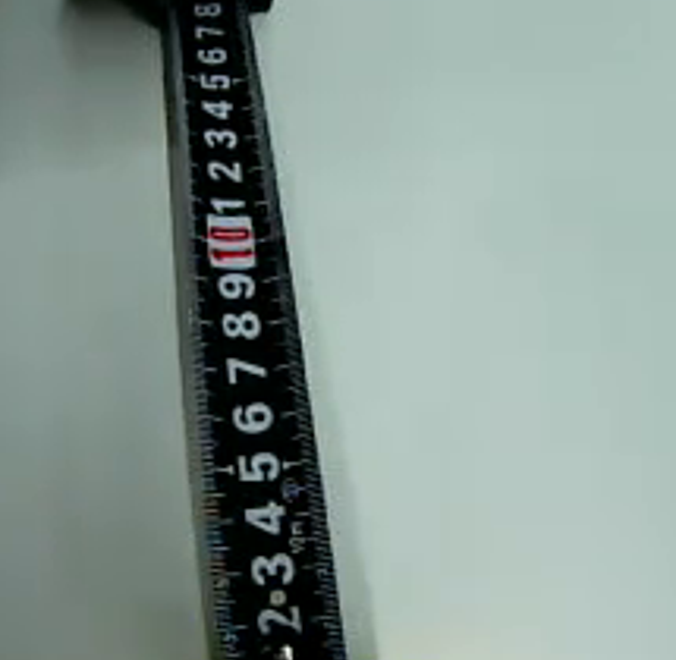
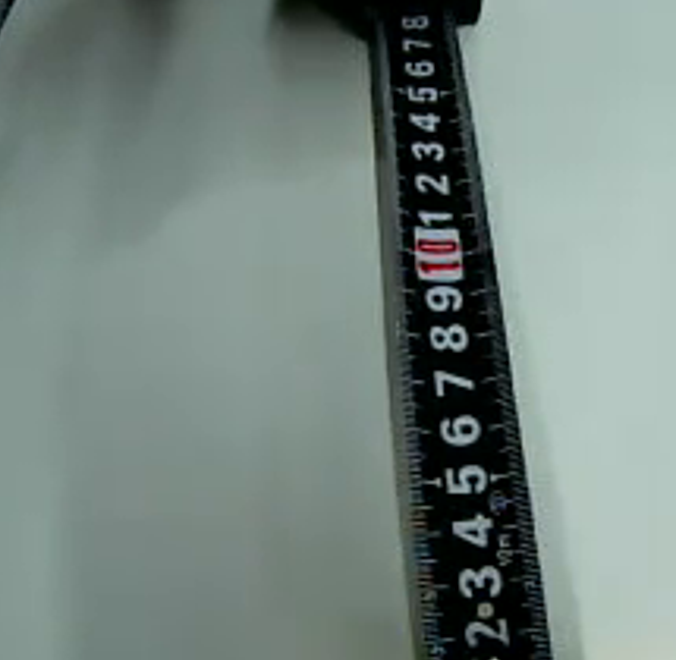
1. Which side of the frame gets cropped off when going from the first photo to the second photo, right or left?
Right
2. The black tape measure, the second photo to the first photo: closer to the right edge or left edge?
Left edge
